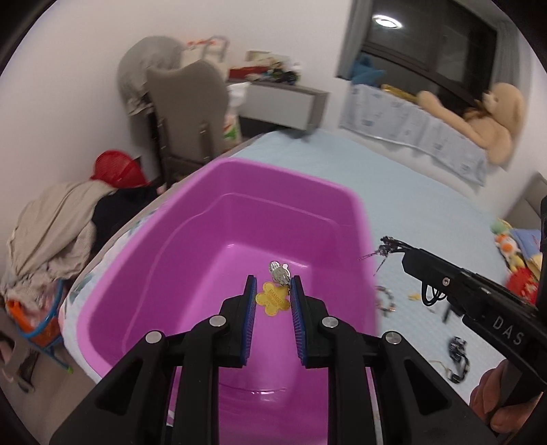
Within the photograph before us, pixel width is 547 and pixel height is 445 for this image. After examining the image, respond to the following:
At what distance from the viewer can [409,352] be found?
5.4 cm

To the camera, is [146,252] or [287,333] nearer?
[146,252]

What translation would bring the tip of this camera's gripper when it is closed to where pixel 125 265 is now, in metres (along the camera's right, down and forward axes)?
(-0.147, 0.001, 0.038)

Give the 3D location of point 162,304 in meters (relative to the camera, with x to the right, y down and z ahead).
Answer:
(-0.154, 0.104, 0.248)

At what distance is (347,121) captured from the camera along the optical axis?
1.158 metres

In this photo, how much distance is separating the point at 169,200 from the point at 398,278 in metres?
0.511

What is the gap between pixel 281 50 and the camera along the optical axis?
0.991 meters

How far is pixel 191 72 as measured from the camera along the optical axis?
1.780ft

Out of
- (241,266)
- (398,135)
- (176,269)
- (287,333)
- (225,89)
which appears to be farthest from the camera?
(398,135)

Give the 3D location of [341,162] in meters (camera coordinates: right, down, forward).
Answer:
(0.303, -0.302, 0.880)

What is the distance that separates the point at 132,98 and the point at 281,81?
2.660 feet

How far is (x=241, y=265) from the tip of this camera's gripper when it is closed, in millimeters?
289

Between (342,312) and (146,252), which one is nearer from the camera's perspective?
(146,252)

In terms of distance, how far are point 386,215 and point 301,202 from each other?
0.430m

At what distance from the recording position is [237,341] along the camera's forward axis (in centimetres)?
7.2

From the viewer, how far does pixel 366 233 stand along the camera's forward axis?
257mm

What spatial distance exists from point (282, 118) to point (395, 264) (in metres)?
0.812

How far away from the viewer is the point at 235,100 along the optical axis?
75.2 centimetres

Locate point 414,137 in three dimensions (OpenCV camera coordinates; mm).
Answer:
(896, -581, 1019)

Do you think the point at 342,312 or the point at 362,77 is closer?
the point at 342,312

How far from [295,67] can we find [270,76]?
280 millimetres

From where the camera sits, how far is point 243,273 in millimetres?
398

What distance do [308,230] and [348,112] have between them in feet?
3.668

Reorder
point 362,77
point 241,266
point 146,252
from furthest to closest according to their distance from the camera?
point 362,77
point 241,266
point 146,252

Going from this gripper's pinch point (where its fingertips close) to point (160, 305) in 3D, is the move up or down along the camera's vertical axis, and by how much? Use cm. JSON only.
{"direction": "down", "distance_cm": 6.9}

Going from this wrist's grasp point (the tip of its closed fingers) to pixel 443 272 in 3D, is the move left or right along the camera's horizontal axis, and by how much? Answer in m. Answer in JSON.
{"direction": "right", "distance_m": 0.106}

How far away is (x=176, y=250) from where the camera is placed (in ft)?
0.896
